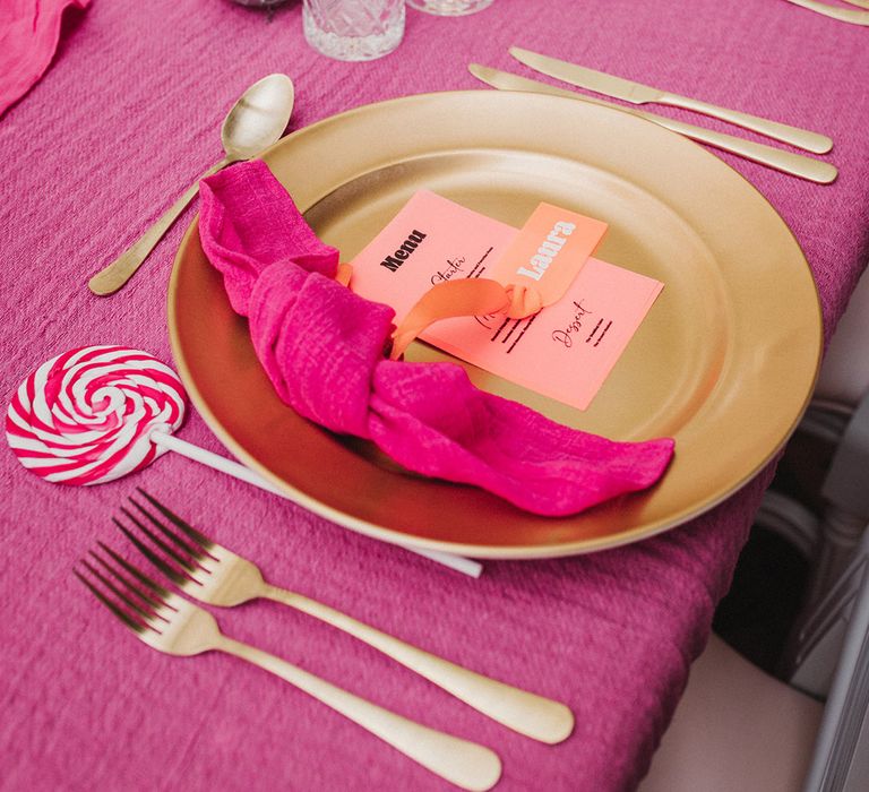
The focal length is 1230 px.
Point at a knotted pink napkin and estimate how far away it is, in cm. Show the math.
Position in the image: (379, 388)
Endpoints: (199, 229), (593, 504)
Size in pixels = sqrt((593 - 199)^2 + (504 - 229)^2) = 480 px
Real size ≈ 21.1 cm
Distance = focal length * real size / size in pixels = 1230 * 21.1 / 480 = 54.1 cm
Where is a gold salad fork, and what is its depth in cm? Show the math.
Position in the image: (248, 583)
Endpoints: (112, 518), (567, 732)
Size in pixels = sqrt((567 - 112)^2 + (732 - 518)^2) = 503 px
Real size ≈ 21.3 cm
Distance = focal length * real size / size in pixels = 1230 * 21.3 / 503 = 52.1 cm
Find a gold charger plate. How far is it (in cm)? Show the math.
Position in the image: (653, 389)
Endpoints: (169, 317), (816, 312)
Size in pixels = sqrt((816 - 169)^2 + (317 - 312)^2) = 647 px
Real size ≈ 31.4 cm
Distance = focal length * real size / size in pixels = 1230 * 31.4 / 647 = 59.7 cm
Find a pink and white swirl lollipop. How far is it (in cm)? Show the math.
Position in the image: (114, 424)
Endpoints: (19, 390), (478, 564)
Size in pixels = sqrt((478 - 19)^2 + (564 - 390)^2) = 491 px
Real size ≈ 23.2 cm
Distance = focal length * real size / size in pixels = 1230 * 23.2 / 491 = 58.1 cm
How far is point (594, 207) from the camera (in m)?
0.665
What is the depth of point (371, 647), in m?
0.521
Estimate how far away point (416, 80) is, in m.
0.762
